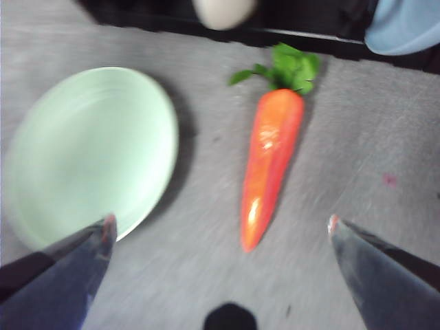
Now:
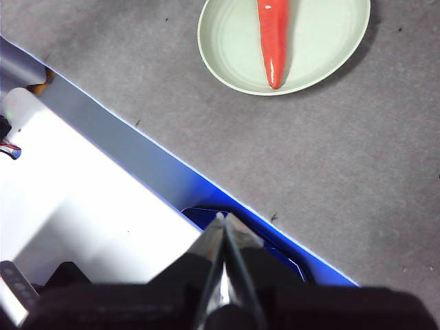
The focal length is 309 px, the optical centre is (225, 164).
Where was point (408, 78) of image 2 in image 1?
[234, 193]
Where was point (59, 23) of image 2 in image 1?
out of view
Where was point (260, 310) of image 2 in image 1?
on the gripper
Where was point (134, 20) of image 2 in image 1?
out of view
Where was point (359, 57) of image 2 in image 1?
[183, 178]
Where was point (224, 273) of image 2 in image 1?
moved
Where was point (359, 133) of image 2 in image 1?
[199, 271]
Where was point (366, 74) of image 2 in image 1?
[193, 197]
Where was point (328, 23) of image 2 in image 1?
[146, 145]
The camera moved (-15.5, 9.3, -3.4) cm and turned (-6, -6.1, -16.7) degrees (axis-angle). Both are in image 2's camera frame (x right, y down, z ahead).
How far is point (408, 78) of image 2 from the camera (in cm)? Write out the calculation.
Match in image 1: (234, 193)
Lens distortion: small
Without the rotation = (234, 193) rotated by (6, 6.1, 16.7) degrees = (263, 167)
Disparity in x = 263 - 408 = -145 px
Pixels from centre = 263 - 225 = 38 px
Depth = (focal length * move right - pixels from centre * move ahead) / disparity = (309 * (-15.5) - 38 * (-3.4)) / (-145) = (-4789.5 - (-129.2)) / (-145) = -4660.3 / (-145) = 32.1 cm
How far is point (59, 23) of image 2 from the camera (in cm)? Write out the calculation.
Match in image 1: out of view, so can't triangulate
Estimated depth: about 50.4 cm
